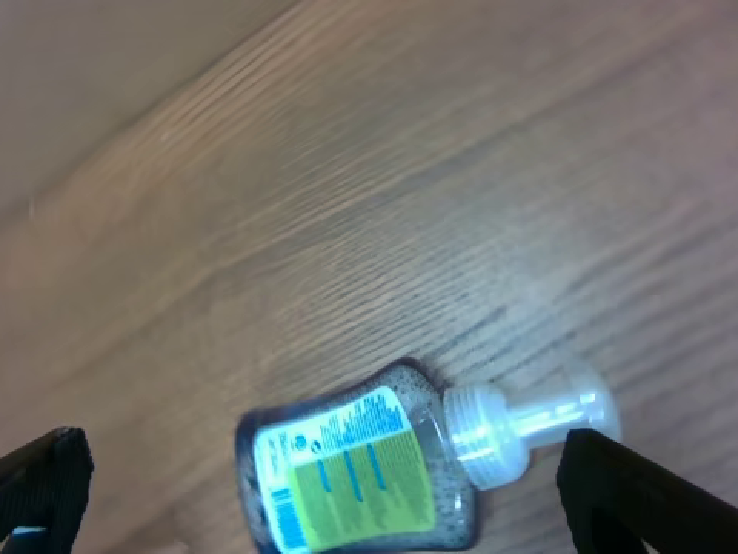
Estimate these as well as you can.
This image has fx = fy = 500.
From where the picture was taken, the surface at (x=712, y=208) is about 0.246 m away.
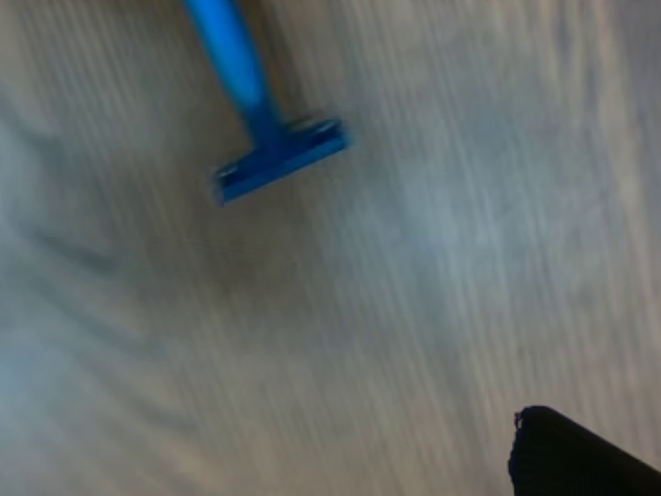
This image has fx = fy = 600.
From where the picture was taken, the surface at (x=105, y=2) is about 0.157 m away.
